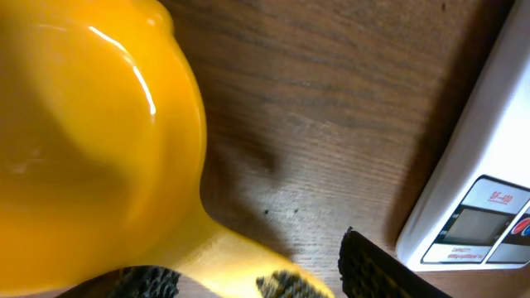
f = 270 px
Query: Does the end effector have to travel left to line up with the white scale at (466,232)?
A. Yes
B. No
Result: B.
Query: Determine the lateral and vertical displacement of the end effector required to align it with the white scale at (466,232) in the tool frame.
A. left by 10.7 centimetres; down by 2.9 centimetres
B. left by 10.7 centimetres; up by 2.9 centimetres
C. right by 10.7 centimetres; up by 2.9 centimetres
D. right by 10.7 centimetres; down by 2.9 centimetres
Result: D.
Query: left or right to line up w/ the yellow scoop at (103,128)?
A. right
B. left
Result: B.
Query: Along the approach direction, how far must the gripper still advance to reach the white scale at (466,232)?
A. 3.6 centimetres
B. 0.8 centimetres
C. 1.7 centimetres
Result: A.
